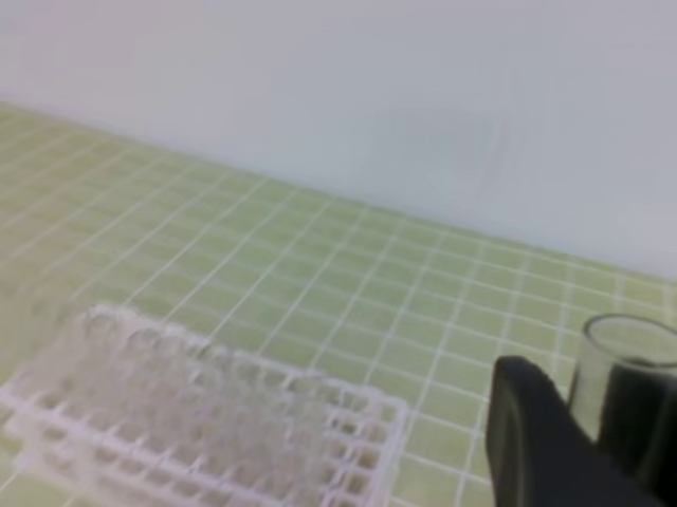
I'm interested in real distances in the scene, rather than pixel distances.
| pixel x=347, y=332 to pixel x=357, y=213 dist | 21.9 cm. |
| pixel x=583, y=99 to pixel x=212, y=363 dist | 44.5 cm. |
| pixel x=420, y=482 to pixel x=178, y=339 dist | 20.0 cm. |
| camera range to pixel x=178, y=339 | 46.8 cm. |
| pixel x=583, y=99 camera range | 63.3 cm. |
